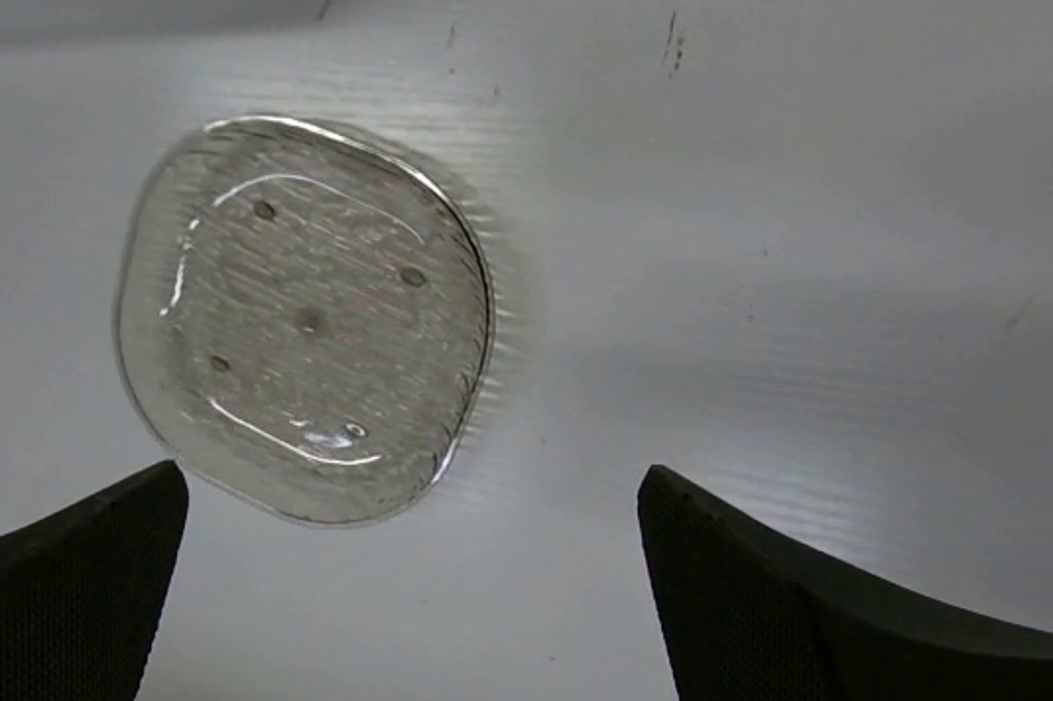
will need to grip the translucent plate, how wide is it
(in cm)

Close to 15.4 cm.

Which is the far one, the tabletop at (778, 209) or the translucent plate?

It's the translucent plate.

